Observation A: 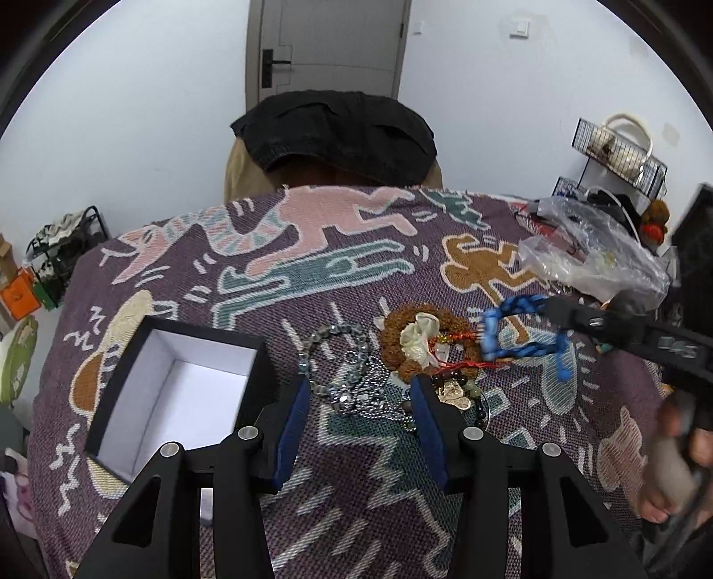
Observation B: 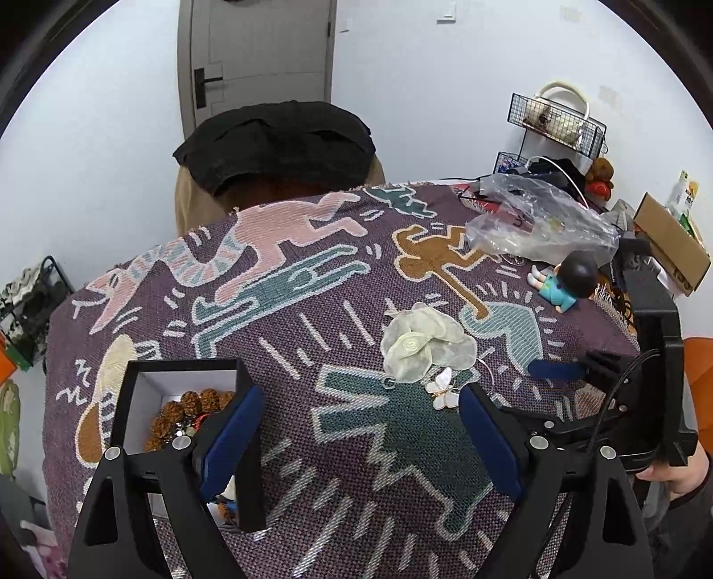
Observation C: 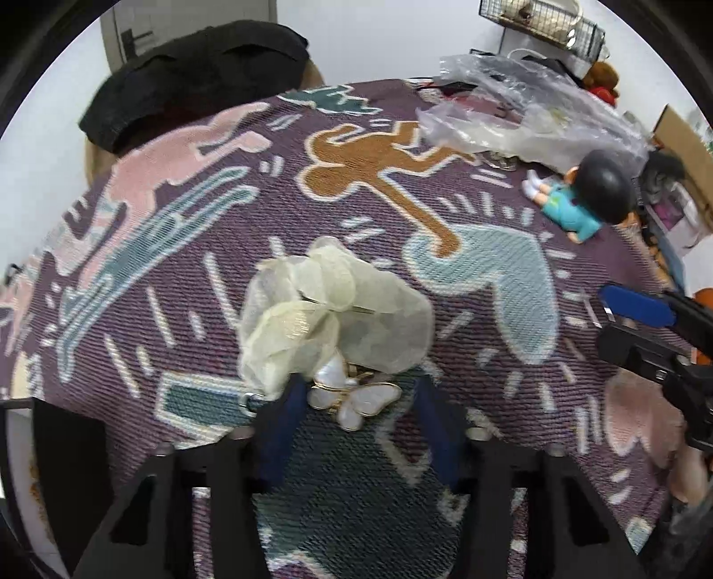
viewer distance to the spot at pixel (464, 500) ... 0.10 meters
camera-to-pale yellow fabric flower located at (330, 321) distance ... 0.13 meters
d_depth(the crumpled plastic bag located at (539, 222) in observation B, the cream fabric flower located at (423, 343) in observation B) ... 0.08 meters
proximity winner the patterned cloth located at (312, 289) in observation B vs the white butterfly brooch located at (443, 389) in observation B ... The white butterfly brooch
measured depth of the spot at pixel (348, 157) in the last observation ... 0.21 meters
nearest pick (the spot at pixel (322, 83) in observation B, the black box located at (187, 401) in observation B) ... The black box located at (187, 401) in observation B
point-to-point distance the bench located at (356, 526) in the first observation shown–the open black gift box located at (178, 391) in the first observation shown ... 0.17 meters
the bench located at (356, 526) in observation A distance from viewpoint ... 0.13 meters
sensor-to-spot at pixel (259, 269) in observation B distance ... 0.32 meters
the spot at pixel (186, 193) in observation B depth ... 0.45 meters
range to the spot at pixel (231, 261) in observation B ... 0.33 meters
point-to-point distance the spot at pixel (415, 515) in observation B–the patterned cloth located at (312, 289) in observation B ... 0.24 meters
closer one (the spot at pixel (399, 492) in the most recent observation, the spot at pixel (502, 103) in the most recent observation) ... The spot at pixel (399, 492) in the most recent observation
